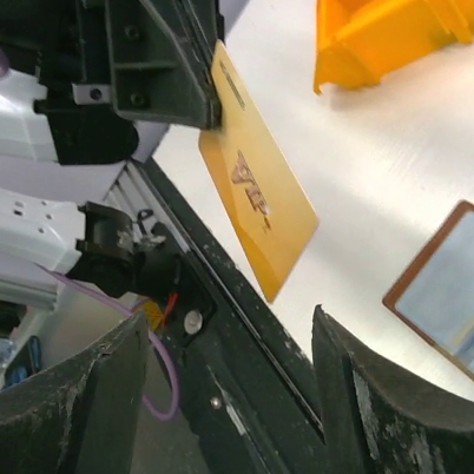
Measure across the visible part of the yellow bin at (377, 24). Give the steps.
Real span ≈ 14.7 cm
Edge pixels: (317, 35), (473, 35)
Span in pixels = 473 - 317 = 156 px
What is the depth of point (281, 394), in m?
0.436
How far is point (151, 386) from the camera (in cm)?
57.3
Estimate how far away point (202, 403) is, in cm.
50.2
